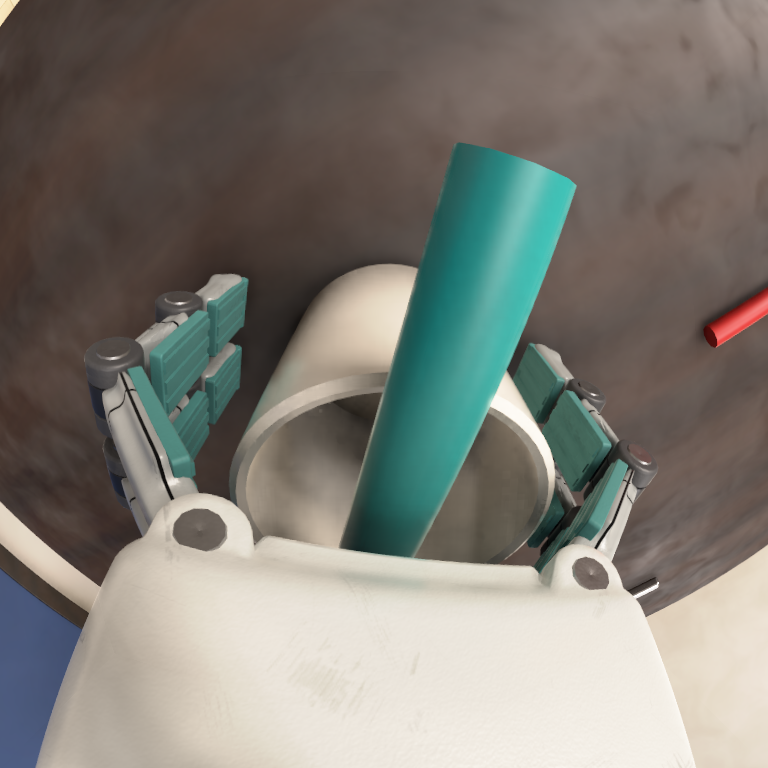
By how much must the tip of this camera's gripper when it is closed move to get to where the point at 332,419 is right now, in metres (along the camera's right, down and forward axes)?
(-0.019, 0.019, 0.010)

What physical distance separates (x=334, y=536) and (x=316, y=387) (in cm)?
6.6

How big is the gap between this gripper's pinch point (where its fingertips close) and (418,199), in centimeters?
6.4

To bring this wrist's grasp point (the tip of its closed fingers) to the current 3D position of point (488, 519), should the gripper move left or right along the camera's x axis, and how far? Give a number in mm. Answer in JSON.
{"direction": "right", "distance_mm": 32}

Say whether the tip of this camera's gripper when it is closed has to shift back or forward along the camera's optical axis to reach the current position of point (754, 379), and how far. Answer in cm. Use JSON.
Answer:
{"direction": "forward", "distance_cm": 2.0}

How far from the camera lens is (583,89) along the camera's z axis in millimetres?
104

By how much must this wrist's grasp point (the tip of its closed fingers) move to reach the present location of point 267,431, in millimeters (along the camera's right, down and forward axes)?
(-21, 14, -75)

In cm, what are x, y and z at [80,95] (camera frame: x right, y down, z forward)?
(-12.2, -11.6, 9.7)

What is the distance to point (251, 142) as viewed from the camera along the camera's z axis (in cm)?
11.7

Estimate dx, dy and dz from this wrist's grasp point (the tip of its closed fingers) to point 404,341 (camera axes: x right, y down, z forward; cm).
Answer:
(0.4, -0.1, -9.7)

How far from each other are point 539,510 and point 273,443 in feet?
0.241

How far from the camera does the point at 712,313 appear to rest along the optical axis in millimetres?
149

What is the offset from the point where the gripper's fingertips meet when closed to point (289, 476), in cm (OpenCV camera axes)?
(-2.7, 3.3, -3.2)

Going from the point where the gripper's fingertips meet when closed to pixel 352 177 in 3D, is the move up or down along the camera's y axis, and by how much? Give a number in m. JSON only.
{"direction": "up", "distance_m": 0.066}

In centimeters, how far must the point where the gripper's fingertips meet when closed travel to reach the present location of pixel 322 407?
2.8

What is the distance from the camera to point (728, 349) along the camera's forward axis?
15.9cm

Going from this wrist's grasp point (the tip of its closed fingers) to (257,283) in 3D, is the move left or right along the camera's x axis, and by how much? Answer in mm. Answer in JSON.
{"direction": "left", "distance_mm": 47}

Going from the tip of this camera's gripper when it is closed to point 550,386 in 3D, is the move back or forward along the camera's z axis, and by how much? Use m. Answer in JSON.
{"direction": "back", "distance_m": 0.021}

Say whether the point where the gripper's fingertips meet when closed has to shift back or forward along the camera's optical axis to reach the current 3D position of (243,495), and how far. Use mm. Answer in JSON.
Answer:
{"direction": "back", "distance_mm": 65}
